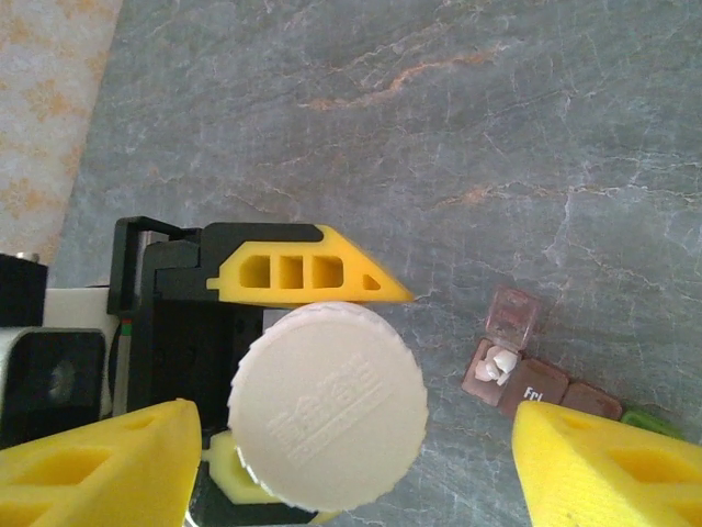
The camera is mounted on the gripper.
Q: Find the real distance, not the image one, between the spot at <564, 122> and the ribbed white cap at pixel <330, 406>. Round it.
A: Somewhere around 26 centimeters.
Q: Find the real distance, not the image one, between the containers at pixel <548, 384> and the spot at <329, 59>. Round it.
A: Somewhere around 31 centimeters.
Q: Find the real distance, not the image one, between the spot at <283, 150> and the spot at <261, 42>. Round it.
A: Somewhere around 12 centimeters.
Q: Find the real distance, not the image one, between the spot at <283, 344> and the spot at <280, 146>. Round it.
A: Somewhere around 34 centimeters.
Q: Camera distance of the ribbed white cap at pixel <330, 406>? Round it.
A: Estimated at 9 centimeters.
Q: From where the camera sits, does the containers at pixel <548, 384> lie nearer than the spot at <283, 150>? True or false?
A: true
